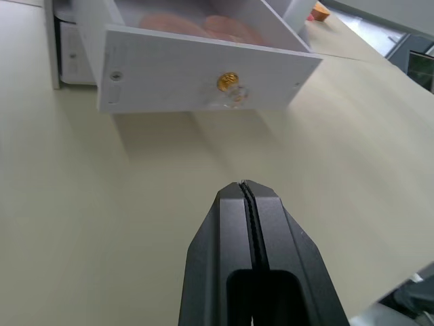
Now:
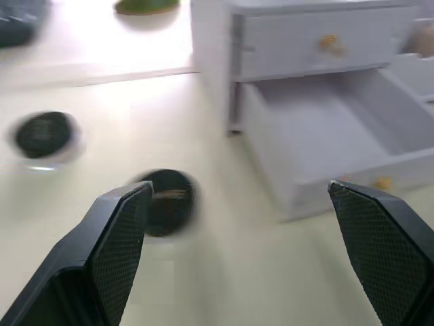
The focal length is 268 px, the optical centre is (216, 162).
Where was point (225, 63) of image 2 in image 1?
out of view
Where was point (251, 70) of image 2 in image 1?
[76, 9]
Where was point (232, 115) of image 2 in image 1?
[58, 61]
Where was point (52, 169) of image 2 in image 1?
out of view
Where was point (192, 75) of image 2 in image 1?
[34, 12]
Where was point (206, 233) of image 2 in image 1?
out of view
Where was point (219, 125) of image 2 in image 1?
[50, 73]
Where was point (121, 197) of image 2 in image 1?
on the gripper
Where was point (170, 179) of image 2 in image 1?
out of view
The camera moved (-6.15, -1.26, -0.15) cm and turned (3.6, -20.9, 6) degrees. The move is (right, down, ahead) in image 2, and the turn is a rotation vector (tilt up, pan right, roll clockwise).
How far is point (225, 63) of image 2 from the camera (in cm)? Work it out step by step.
Match in image 1: out of view, so can't triangulate
Depth by eye ~ 20.7 cm
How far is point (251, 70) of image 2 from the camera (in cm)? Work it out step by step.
Match in image 1: (76, 9)
Lens distortion: small
With the camera's turn undone = (76, 9) rotated by (-3.6, 20.9, -6) degrees = (175, 55)
Disparity in x = 175 - 251 = -76 px
Pixels from centre = 175 - 216 = -41 px
Depth = (focal length * move right - pixels from centre * move ahead) / disparity = (268 * (-6.15) - (-41) * (-0.15)) / (-76) = (-1648.2 - 6.15) / (-76) = -1654.35 / (-76) = 21.8 cm
